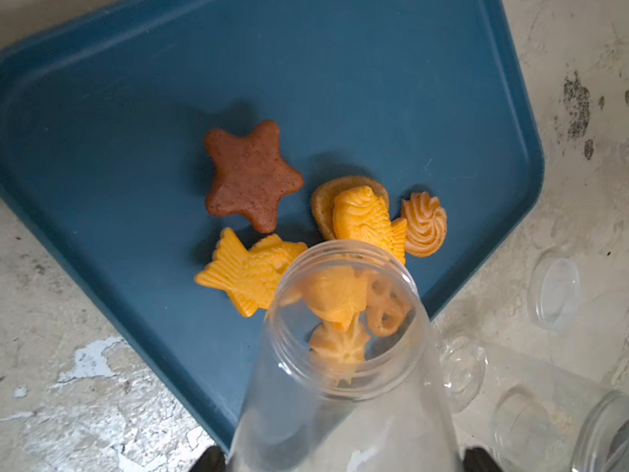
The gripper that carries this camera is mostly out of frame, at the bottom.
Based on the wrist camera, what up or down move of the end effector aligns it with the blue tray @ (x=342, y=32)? 9.7 centimetres up
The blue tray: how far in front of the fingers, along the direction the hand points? 18.6 centimetres
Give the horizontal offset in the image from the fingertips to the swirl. 5.2 centimetres right
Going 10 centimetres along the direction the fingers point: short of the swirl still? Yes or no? Yes
